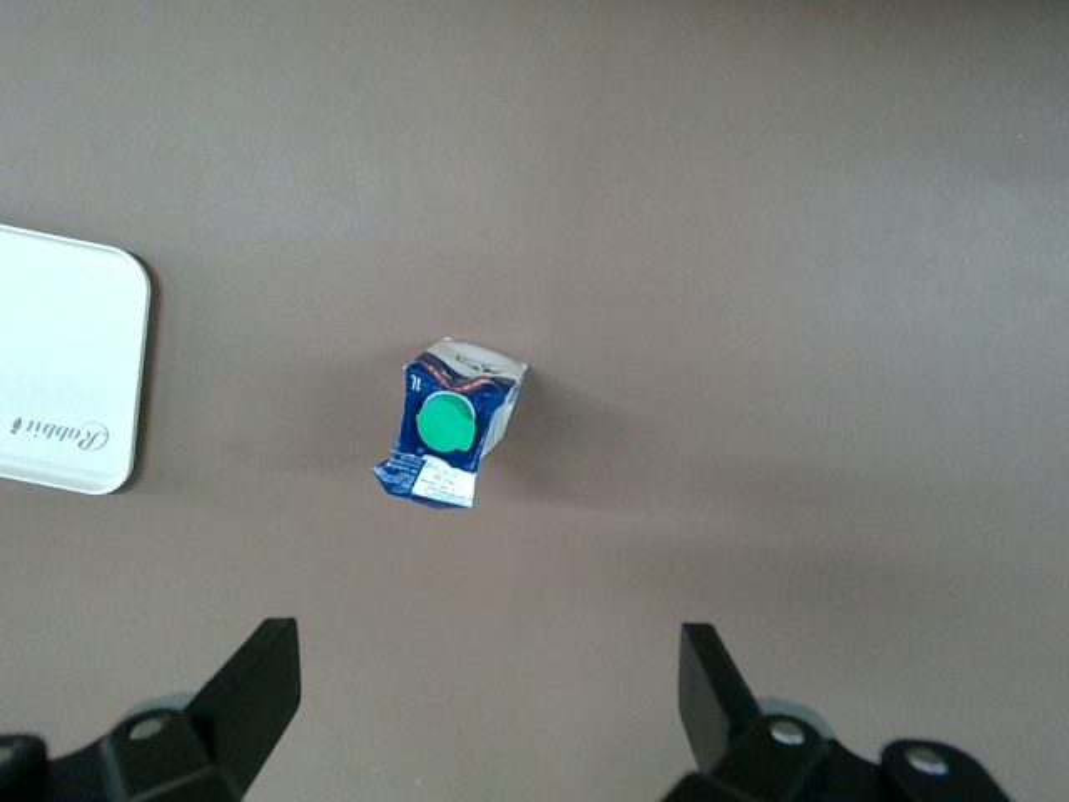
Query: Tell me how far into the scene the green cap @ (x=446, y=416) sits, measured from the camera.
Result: It's about 0.36 m away.
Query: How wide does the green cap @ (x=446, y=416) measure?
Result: About 0.03 m, judging by the image.
